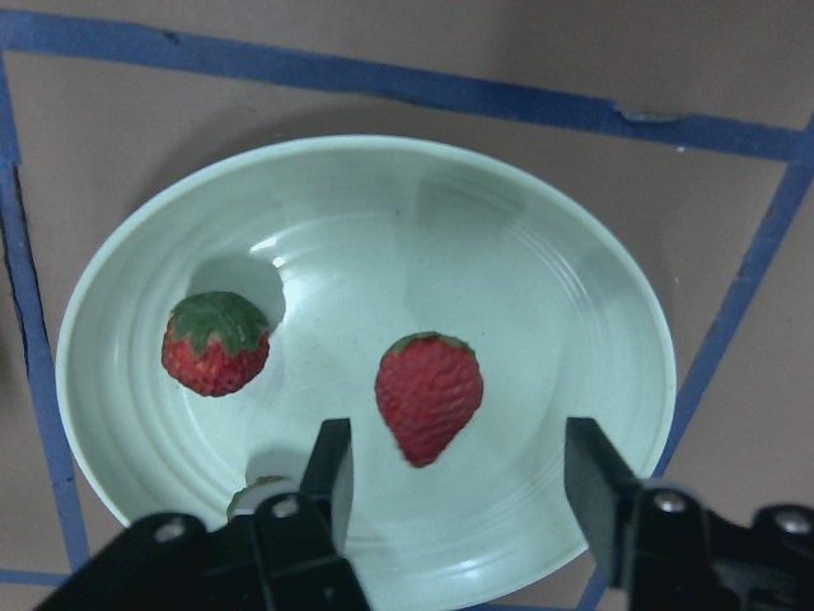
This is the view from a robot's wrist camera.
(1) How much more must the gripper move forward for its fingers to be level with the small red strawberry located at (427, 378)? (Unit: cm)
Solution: Looks like 3.1 centimetres.
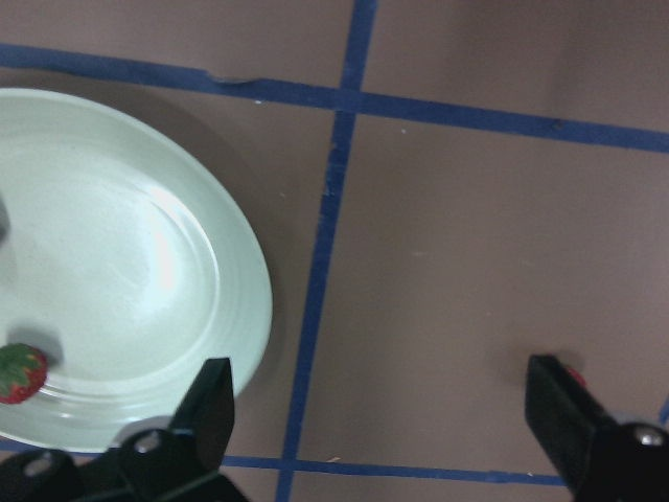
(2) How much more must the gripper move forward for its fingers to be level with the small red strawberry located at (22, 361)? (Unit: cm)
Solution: Looks like 8.0 centimetres.
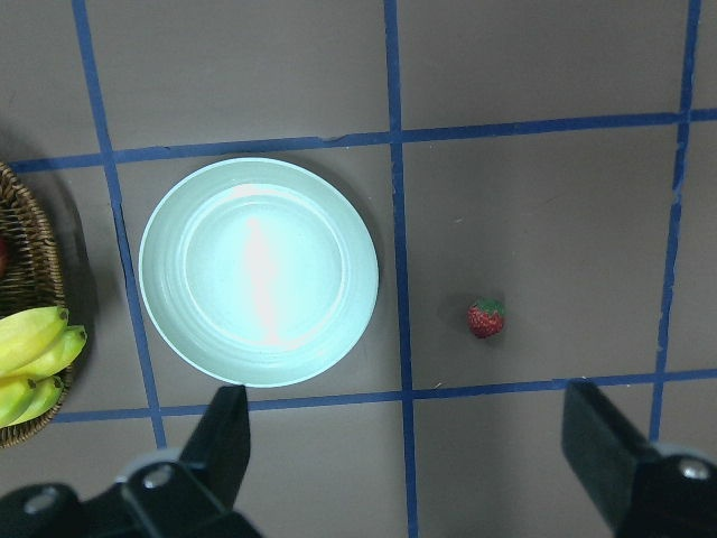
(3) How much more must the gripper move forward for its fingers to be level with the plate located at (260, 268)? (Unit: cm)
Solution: Looks like 29.2 centimetres.
